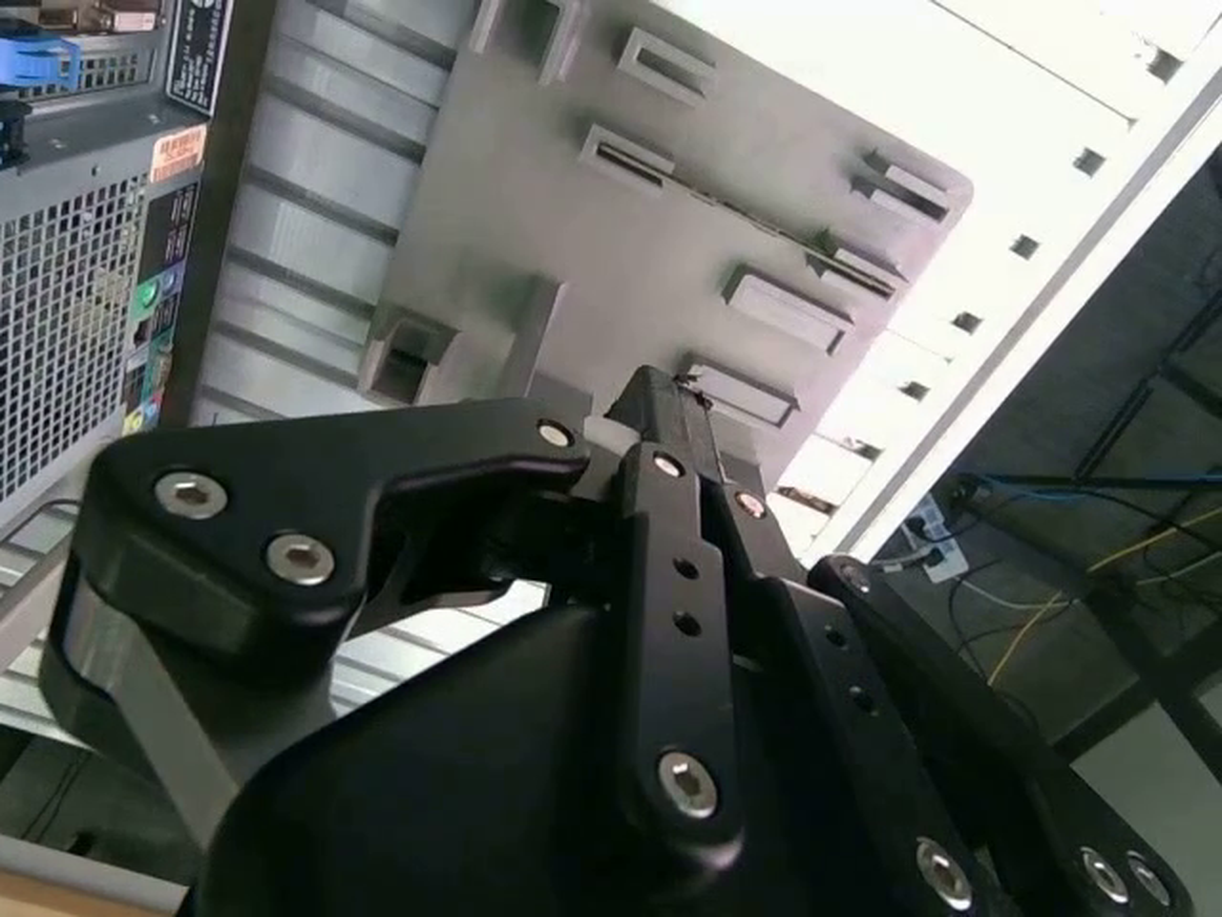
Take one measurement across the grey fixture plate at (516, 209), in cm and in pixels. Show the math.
Actual size ~ 21.4 cm
Edge pixels: (430, 144), (848, 374)
Apparent size = sqrt((848 - 430)**2 + (374 - 144)**2) = 477 px
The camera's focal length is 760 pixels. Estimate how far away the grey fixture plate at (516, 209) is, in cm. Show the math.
Depth = focal length * actual size / apparent size = 760 * 21.4 / 477 = 34.1 cm
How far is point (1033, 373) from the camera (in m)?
1.223
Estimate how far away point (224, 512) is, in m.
0.072
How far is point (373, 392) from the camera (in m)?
0.335
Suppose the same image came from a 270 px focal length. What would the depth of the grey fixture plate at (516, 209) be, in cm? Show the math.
Depth = focal length * actual size / apparent size = 270 * 21.4 / 477 = 12.1 cm
